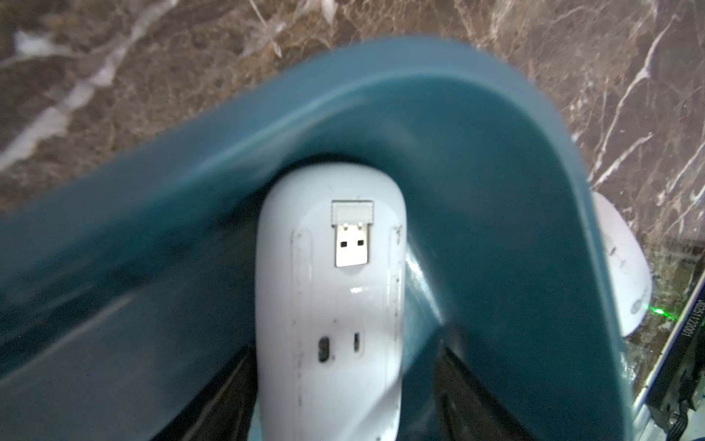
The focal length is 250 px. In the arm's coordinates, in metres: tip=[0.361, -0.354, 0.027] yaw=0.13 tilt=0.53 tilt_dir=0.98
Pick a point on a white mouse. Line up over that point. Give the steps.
White mouse: at (630, 274)
Going straight down, the gripper lands at: (344, 359)
Error right in the picture ≈ 0.173 m
Error up in the picture ≈ 0.016 m
Picture right, in the arm's axes = (cos(yaw), sin(yaw)) = (cos(0.13), sin(0.13)) = (0.992, 0.130)
Picture up, in the arm's axes = (-sin(yaw), cos(yaw)) = (-0.130, 0.992)
Move = error right × picture right + error up × picture up = 0.173 × (0.992, 0.130) + 0.016 × (-0.130, 0.992) = (0.170, 0.038) m
Target = tip + move = (0.361, -0.354) + (0.170, 0.038) = (0.531, -0.316) m
Distance to move = √(0.170² + 0.038²) = 0.174 m
Lined up already (within 0.02 m)? 0.174 ≥ 0.02, so no
